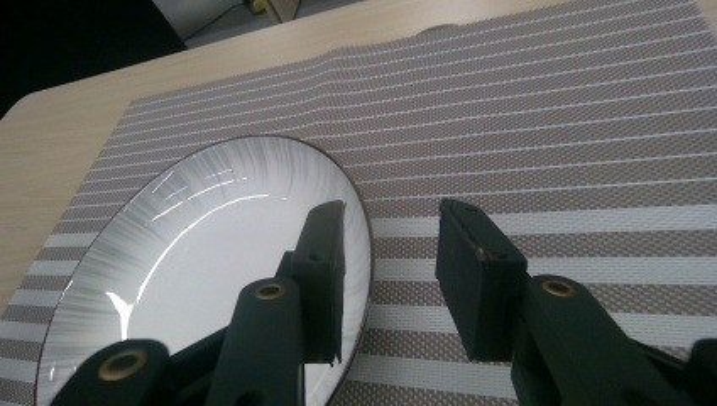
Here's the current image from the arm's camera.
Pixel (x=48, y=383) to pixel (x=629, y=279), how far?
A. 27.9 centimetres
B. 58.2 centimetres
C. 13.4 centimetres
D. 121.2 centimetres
A
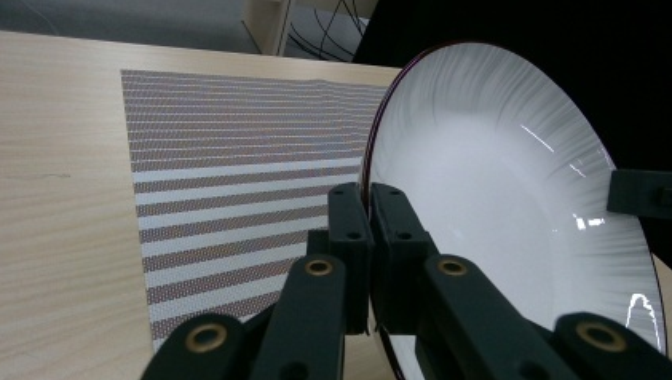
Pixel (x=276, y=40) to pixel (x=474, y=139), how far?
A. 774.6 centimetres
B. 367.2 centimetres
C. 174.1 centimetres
C
